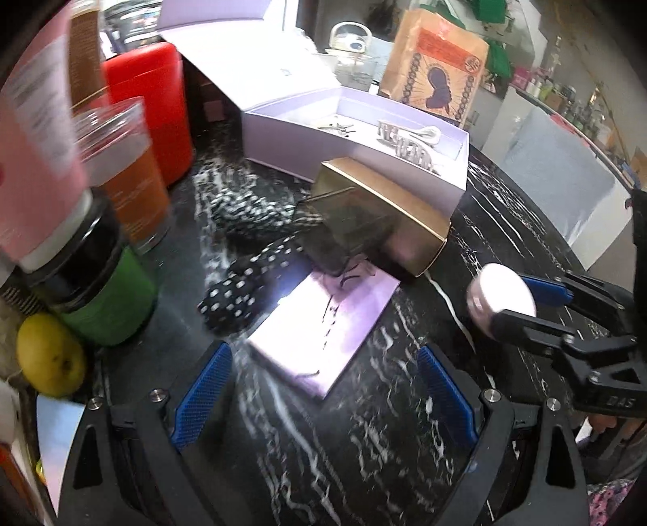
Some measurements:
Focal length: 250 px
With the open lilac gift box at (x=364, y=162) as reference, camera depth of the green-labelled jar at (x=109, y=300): closer.
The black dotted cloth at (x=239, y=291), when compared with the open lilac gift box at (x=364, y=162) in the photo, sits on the left.
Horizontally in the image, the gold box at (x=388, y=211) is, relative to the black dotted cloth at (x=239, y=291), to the right.
